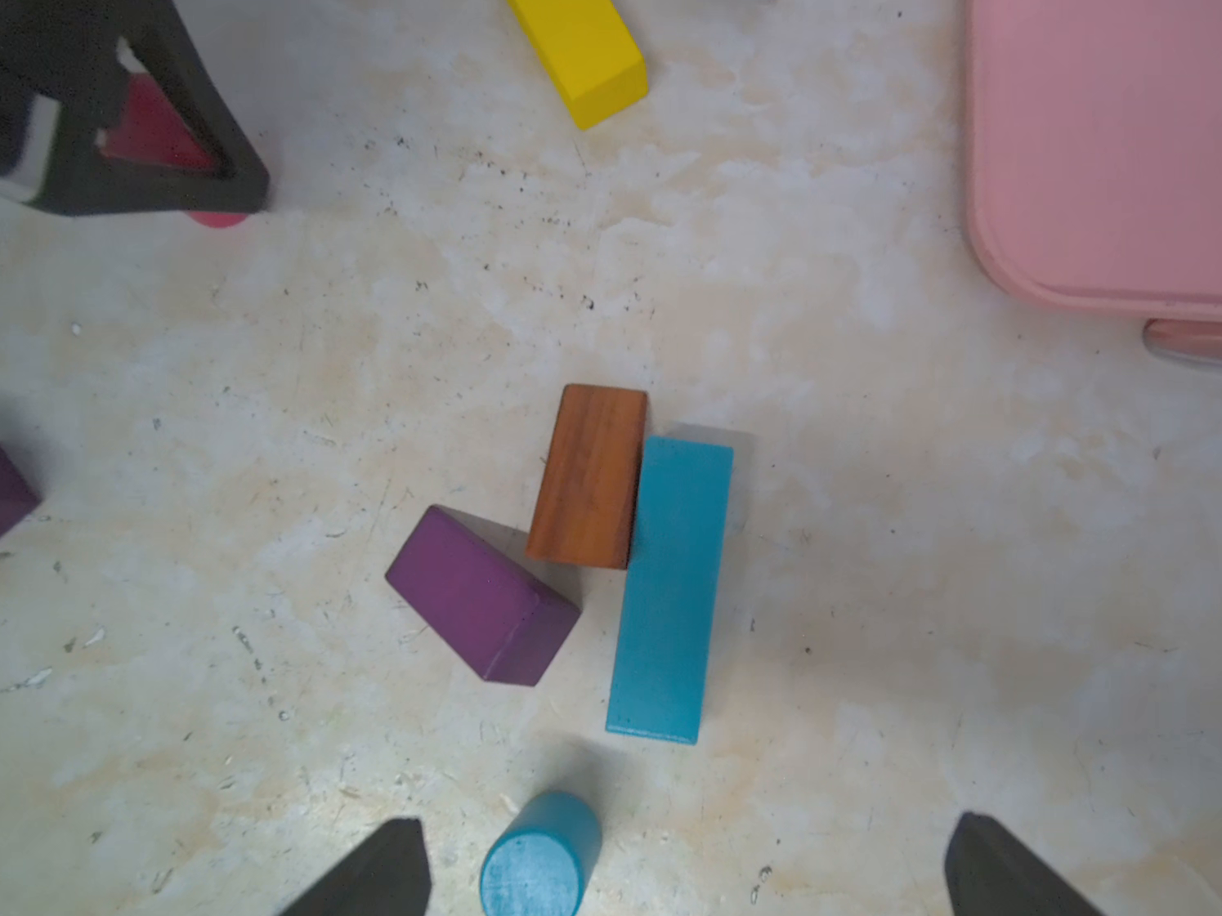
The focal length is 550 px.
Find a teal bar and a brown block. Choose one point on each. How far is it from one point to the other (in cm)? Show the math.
Teal bar: pixel (683, 480), depth ≈ 17.8 cm
Brown block: pixel (580, 532), depth ≈ 17.0 cm
Gap in the image plane ≈ 3.5 cm
Depth gap = 17.8 − 17.0 = 0.8 cm
Straight-line distance = √(gap in the image plane² + depth gap²) = √(3.5² + 0.8²) = 3.6 cm
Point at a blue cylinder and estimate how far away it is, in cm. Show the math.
Pixel: (542, 859)
Edges: (491, 848), (586, 883)
Apparent span = √((586 − 491)² + (883 − 848)²) = 101 px
Actual span ≈ 2.8 cm
Distance = focal length × actual span / apparent span = 550 × 2.8 / 101 = 15.2 cm
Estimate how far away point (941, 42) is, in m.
0.207
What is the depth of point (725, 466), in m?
0.179
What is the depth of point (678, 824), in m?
0.181
